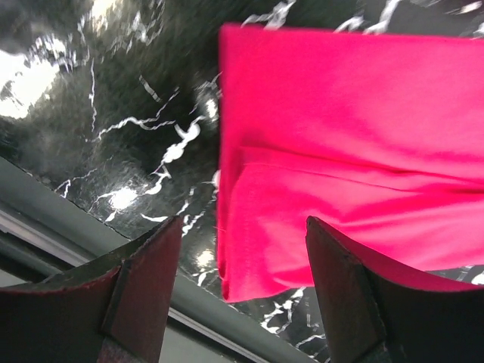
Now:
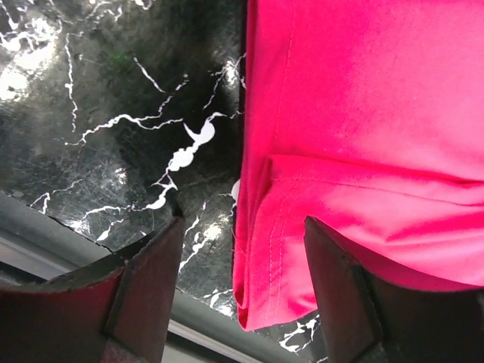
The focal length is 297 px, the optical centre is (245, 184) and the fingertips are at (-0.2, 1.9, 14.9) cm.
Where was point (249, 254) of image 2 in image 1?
[228, 230]
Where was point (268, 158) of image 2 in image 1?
[239, 150]
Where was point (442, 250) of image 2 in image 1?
[389, 230]
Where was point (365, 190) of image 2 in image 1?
[318, 176]
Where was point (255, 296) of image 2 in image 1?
[234, 268]
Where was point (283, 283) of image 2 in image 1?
[259, 259]
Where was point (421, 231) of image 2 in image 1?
[370, 213]
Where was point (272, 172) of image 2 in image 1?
[243, 160]
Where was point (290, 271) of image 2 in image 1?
[265, 248]
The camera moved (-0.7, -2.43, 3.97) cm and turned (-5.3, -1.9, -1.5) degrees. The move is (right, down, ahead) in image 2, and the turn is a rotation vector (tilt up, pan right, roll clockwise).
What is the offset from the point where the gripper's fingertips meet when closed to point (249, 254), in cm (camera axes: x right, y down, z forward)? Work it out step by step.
In image 1: (228, 230)
Lens distortion: small
With the camera's turn undone = (228, 230) rotated by (5.3, 1.9, 1.5) degrees = (237, 202)
Disparity in y = 202 - 254 = -52 px
Pixels from centre = 202 - 184 = 18 px
Depth = (focal length × move down - pixels from centre × move ahead) / disparity = (297 × (-2.43) - 18 × 3.97) / (-52) = (-721.71 - 71.46) / (-52) = -793.17 / (-52) = 15.3 cm
Right of the camera = (x - centre x) × depth / focal length = (249 - 245) × 15.3 / 297 = 0.2 cm
Down from the camera = (y - centre y) × depth / focal length = (254 - 184) × 15.3 / 297 = 3.6 cm
From the fingertips = (right, down, depth) - fingertips = (0.2, 3.6, 15.3) - (-0.2, 1.9, 14.9) = (0.4, 1.7, 0.4) cm
Between the fingers? maybe
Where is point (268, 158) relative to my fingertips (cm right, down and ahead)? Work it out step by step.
In image 1: (239, 150)
Lens distortion: small
With the camera's turn undone = (239, 150) rotated by (5.3, 1.9, 1.5) degrees = (250, 122)
Disparity in y = 122 - 158 = -36 px
Pixels from centre = 122 - 184 = -62 px
Depth = (focal length × move down - pixels from centre × move ahead) / disparity = (297 × (-2.43) - (-62) × 3.97) / (-36) = (-721.71 - (-246.14)) / (-36) = -475.57 / (-36) = 13.2 cm
Right of the camera = (x - centre x) × depth / focal length = (268 - 245) × 13.2 / 297 = 1.0 cm
Down from the camera = (y - centre y) × depth / focal length = (158 - 184) × 13.2 / 297 = -1.2 cm
From the fingertips = (right, down, depth) - fingertips = (1.0, -1.2, 13.2) - (-0.2, 1.9, 14.9) = (1.2, -3.1, -1.7) cm
Between the fingers? no
